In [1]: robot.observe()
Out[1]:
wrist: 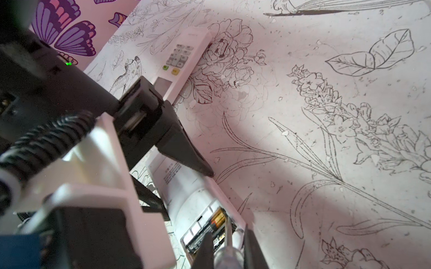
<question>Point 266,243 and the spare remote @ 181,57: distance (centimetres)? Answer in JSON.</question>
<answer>{"value_cm": 24.1}</answer>
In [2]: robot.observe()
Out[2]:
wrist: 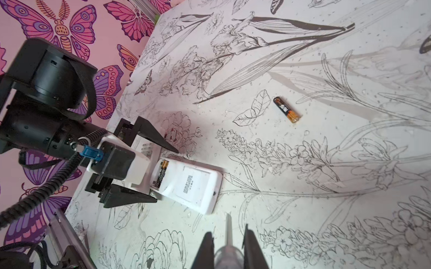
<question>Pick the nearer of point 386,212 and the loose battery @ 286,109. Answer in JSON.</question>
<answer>{"value": "point 386,212"}</answer>
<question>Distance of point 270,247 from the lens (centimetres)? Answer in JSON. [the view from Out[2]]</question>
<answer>{"value_cm": 19.0}</answer>
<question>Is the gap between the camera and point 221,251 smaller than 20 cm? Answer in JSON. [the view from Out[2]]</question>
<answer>{"value": true}</answer>
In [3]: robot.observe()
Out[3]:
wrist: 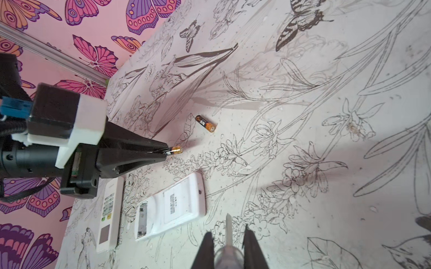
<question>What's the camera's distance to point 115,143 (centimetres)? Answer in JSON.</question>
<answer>{"value_cm": 23.8}</answer>
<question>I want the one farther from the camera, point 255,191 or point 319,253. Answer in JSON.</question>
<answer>{"value": "point 255,191"}</answer>
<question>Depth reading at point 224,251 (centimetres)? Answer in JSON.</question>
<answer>{"value_cm": 8.0}</answer>
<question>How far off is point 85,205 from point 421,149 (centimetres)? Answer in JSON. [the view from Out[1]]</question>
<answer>{"value_cm": 19.7}</answer>
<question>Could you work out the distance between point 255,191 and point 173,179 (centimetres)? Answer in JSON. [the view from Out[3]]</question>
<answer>{"value_cm": 15.4}</answer>
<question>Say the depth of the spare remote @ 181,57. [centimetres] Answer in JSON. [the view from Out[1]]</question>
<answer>{"value_cm": 27.2}</answer>
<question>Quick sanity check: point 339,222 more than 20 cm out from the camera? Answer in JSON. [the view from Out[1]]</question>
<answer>{"value": false}</answer>
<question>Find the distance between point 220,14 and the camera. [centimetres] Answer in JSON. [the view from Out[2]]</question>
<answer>{"value_cm": 44.7}</answer>
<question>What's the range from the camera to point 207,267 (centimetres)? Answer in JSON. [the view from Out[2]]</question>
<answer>{"value_cm": 6.8}</answer>
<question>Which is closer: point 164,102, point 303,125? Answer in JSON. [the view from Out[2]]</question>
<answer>{"value": "point 303,125"}</answer>
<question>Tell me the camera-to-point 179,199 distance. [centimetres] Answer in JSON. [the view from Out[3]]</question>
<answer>{"value_cm": 25.4}</answer>
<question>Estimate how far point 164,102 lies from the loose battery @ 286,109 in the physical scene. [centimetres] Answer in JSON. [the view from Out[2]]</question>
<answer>{"value_cm": 30.8}</answer>
